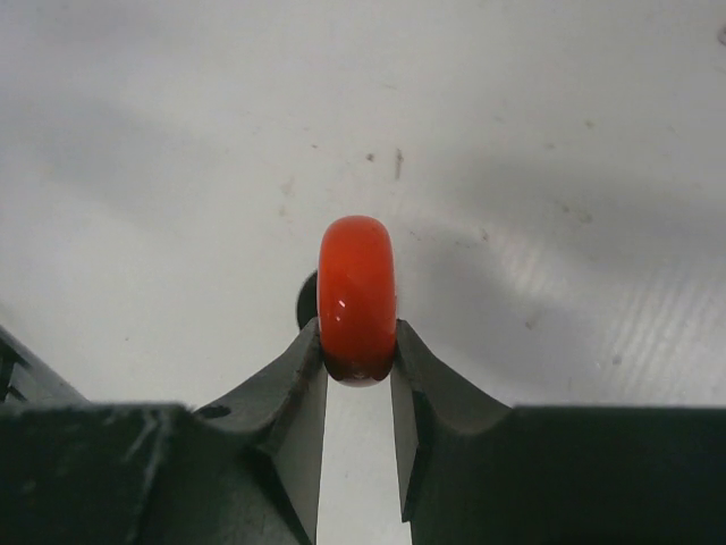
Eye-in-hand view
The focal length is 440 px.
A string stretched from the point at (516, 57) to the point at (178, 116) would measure 211 millimeters.
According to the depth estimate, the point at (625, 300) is 176 millimeters from the camera.
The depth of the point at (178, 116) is 287 millimeters.
